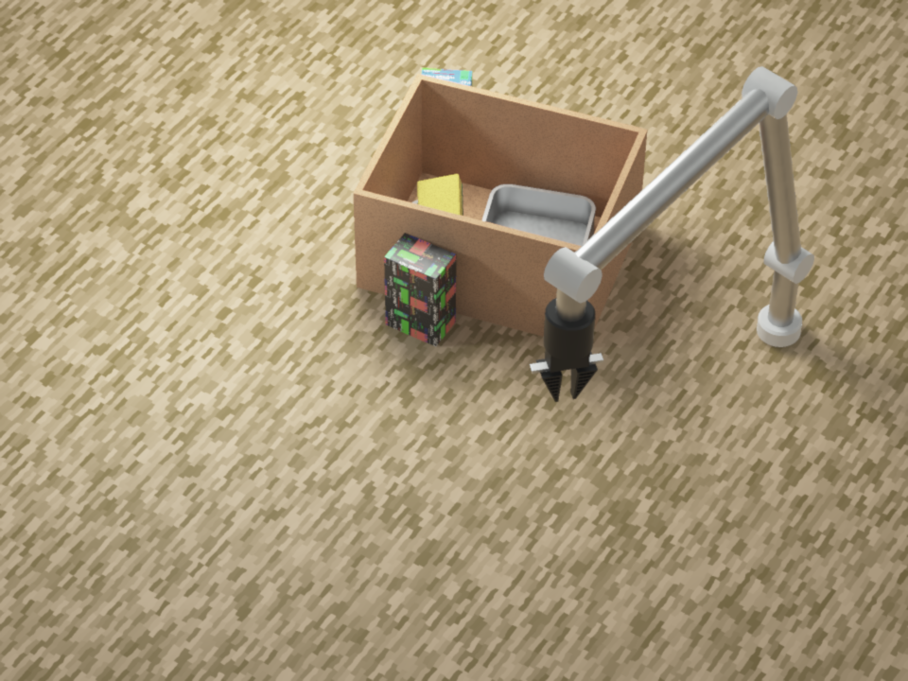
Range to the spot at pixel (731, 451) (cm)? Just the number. 402
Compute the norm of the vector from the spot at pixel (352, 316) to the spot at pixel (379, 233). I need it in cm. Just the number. 16
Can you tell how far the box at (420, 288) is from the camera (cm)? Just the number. 408
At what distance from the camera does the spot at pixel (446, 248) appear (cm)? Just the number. 411
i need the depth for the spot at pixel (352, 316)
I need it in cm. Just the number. 421
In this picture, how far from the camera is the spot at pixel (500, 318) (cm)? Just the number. 418
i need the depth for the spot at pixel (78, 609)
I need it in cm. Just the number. 381
